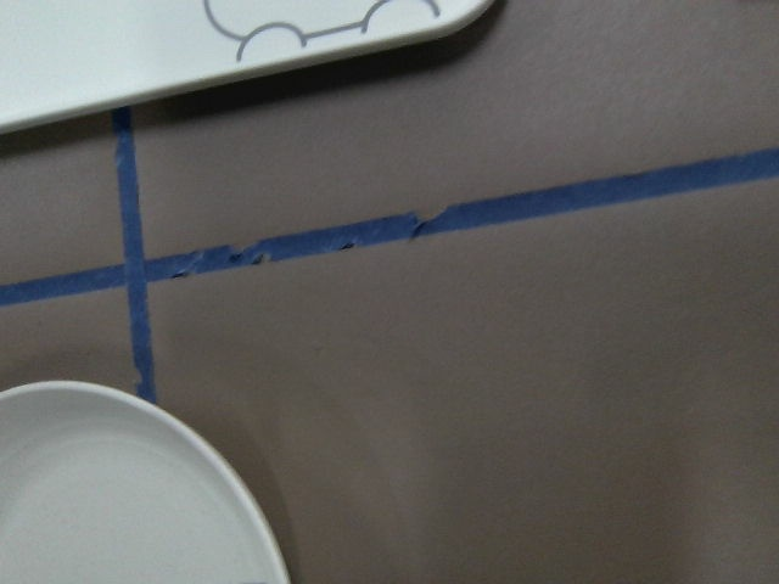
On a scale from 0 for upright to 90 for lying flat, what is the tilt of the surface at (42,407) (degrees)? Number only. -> 50
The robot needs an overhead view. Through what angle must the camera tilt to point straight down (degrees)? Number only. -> 14
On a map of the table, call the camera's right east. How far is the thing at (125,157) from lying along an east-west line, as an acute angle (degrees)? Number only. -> 83
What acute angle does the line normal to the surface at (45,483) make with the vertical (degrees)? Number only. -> 7
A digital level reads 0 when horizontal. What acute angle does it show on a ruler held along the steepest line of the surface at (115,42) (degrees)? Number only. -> 1
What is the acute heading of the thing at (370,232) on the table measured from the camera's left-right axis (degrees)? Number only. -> 8
